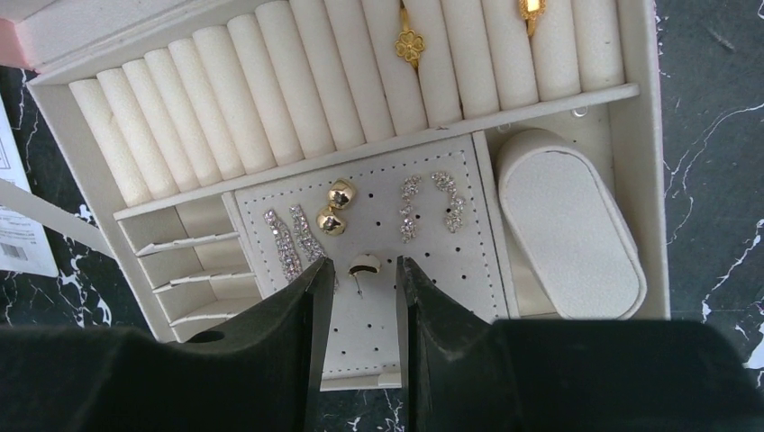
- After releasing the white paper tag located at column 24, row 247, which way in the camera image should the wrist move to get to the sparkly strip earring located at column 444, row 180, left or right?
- Right
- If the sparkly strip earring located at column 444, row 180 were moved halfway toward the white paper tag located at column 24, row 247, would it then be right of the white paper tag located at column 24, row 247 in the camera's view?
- Yes
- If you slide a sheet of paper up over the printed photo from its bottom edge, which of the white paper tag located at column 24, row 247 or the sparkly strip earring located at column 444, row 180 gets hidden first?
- The white paper tag
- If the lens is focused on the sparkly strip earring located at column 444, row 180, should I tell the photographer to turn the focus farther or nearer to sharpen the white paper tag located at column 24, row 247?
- Farther
